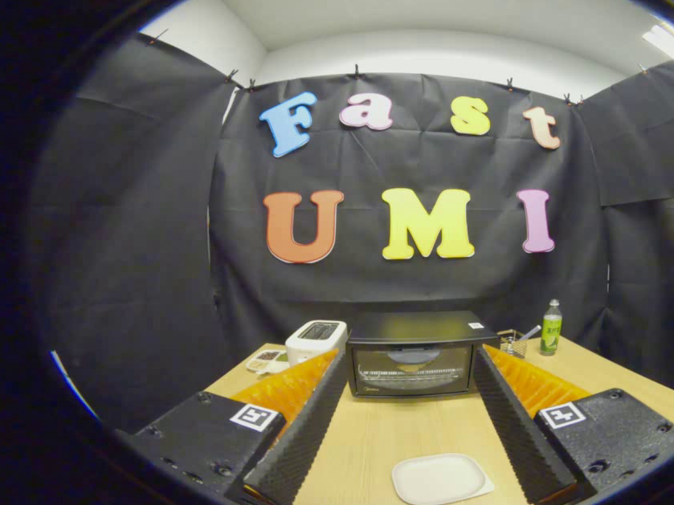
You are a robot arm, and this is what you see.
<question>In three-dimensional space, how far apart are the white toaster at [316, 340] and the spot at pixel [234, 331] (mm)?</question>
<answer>609</answer>
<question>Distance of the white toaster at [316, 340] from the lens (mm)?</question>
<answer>585</answer>
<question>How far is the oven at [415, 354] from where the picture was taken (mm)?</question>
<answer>469</answer>
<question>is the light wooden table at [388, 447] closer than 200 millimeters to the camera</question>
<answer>No</answer>
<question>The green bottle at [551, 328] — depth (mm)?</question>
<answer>540</answer>
